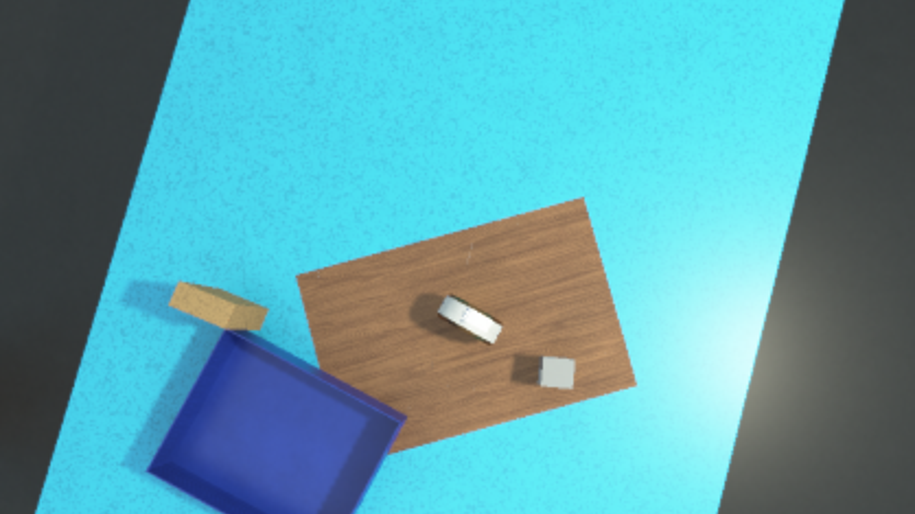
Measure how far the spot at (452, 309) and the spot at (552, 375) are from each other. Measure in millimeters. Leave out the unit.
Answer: 157
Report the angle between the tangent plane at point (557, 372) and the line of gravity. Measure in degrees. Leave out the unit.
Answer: 90
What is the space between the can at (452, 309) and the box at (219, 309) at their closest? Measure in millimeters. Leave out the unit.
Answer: 238
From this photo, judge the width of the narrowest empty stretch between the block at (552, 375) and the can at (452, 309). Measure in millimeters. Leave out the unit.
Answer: 65
